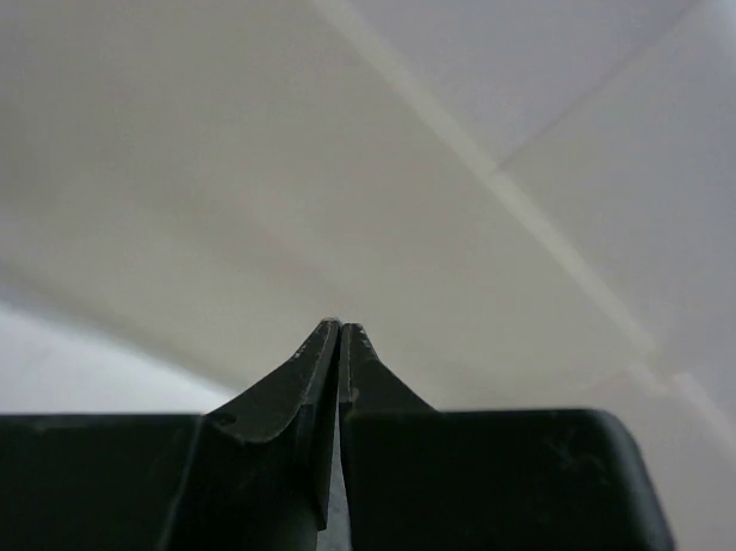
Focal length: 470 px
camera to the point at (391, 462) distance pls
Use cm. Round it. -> 3 centimeters
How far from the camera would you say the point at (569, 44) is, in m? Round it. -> 0.46 meters
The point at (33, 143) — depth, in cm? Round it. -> 48 centimeters
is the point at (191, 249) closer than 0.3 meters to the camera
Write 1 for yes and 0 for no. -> 0
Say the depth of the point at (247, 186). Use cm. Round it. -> 54 centimeters
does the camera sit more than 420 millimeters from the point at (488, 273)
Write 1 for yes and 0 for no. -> 1
